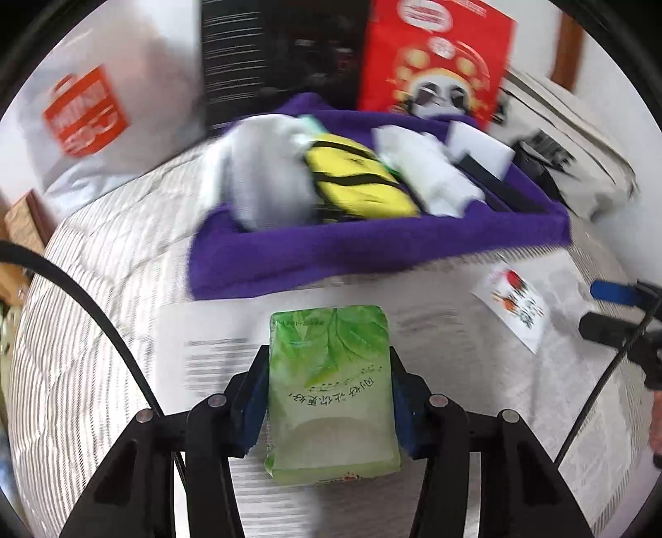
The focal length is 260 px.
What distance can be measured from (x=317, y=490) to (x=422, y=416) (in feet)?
0.21

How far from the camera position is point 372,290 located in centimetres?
15.0

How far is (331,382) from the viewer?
0.09 meters

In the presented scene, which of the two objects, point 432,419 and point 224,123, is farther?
point 224,123

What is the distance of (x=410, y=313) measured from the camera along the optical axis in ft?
0.47

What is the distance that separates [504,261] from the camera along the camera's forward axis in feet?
0.57

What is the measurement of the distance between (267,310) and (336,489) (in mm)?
100

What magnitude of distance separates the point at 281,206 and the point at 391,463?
147 millimetres

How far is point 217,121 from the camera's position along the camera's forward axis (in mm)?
258

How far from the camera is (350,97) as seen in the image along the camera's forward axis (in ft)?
0.89

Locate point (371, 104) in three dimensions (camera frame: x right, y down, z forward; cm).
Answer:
(6.0, -24.8, 27.6)

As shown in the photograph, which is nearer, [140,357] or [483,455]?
[483,455]

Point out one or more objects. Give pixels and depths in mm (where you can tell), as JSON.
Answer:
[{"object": "white printed paper sheet", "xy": [215, 360], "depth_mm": 120}, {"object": "deep purple plush towel", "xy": [372, 248], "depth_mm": 140}, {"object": "red panda-print paper bag", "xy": [435, 62]}]

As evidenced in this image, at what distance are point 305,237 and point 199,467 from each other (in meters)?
0.11

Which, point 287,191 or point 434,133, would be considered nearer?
point 287,191

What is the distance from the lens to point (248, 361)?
0.12 m

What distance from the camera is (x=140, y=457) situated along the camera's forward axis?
4.5cm

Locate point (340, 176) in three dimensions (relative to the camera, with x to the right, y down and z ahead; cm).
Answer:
(0.8, -7.0, 15.0)
